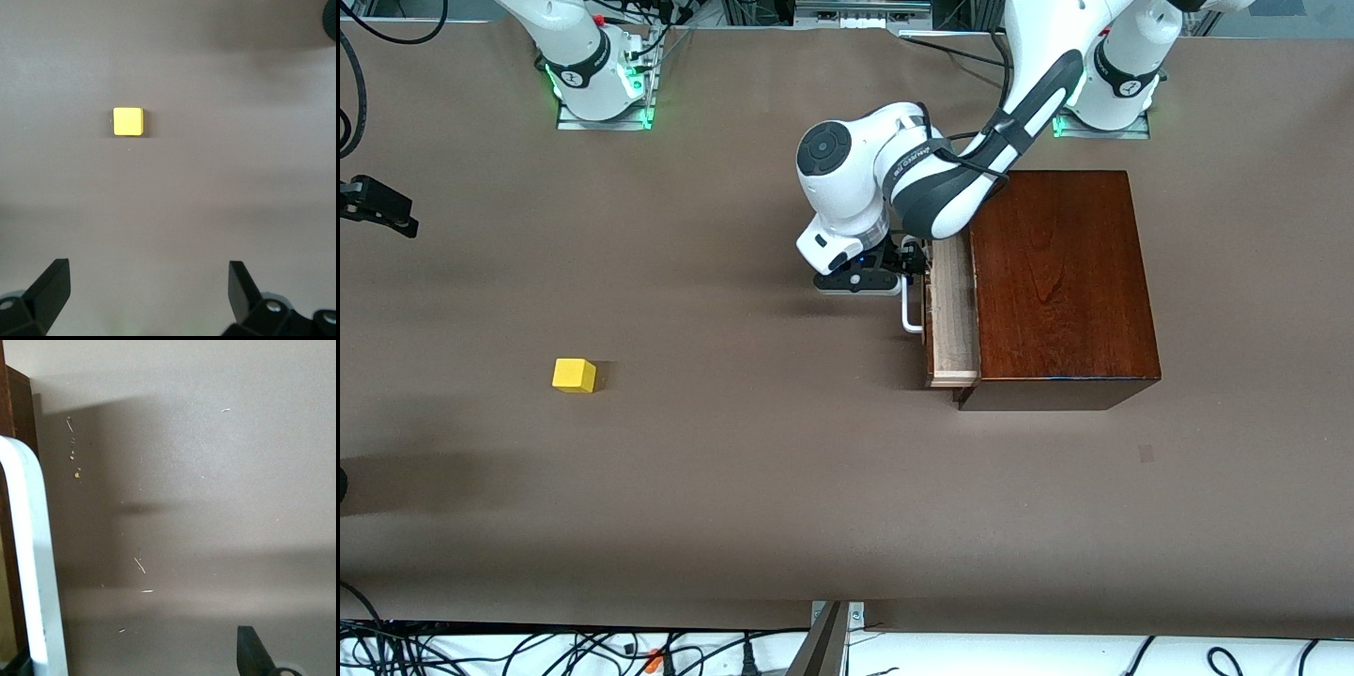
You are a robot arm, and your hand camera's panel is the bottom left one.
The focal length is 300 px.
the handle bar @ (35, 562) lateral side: left
